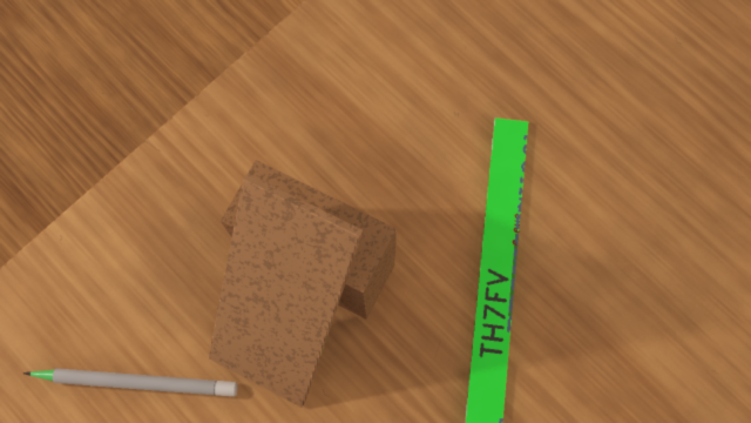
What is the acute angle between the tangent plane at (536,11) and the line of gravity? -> Around 90°
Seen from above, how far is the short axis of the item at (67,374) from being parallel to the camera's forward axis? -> Around 4°
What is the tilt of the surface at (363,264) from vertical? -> Around 90°
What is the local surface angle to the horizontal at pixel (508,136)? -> Around 0°
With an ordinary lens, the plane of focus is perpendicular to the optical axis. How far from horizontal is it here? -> Around 16°
